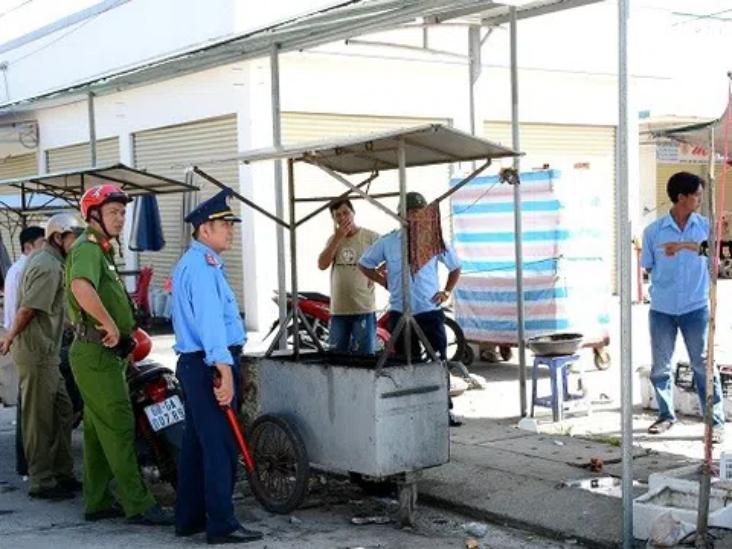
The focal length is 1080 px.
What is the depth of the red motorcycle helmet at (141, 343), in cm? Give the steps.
Edge pixels: (139, 328), (136, 362)
Real size ≈ 24.5 cm
Size in the image = sqrt((139 - 136)^2 + (362 - 328)^2) = 34 px
Distance = focal length * real size / size in the image = 1080 * 24.5 / 34 = 778.2 cm
